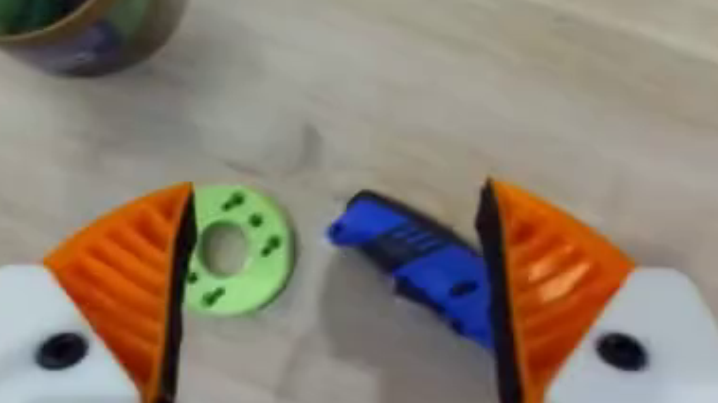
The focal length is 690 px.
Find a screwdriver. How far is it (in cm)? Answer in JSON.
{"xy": [415, 262], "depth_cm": 43.1}
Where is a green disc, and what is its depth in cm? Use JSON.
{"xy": [228, 248], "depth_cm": 47.7}
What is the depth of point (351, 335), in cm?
46.3
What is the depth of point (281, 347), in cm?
46.6
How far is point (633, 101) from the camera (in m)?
0.48
